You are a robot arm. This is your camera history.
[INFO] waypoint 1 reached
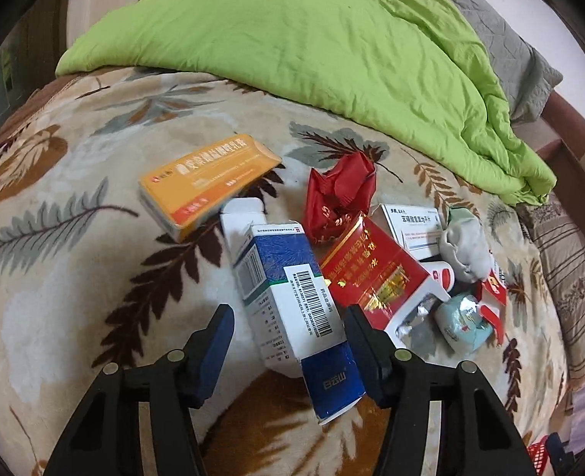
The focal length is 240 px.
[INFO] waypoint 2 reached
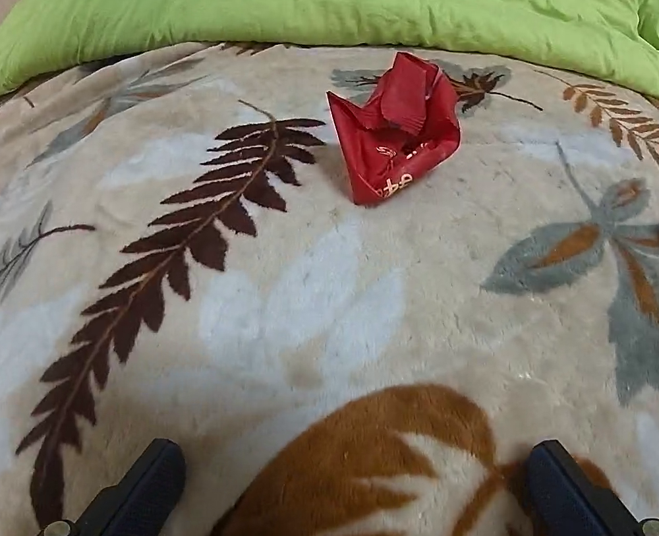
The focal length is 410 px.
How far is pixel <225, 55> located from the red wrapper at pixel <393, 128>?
around 240mm

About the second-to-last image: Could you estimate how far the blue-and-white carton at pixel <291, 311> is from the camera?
around 110mm

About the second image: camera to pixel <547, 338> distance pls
around 126mm

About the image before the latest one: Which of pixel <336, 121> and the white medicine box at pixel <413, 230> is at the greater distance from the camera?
pixel <336, 121>

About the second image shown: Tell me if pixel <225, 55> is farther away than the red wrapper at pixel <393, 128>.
yep

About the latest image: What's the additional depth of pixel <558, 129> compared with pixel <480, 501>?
around 139mm

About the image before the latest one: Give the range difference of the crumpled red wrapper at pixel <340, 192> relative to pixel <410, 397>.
around 134mm

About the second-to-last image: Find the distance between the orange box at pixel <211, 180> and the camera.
around 148mm

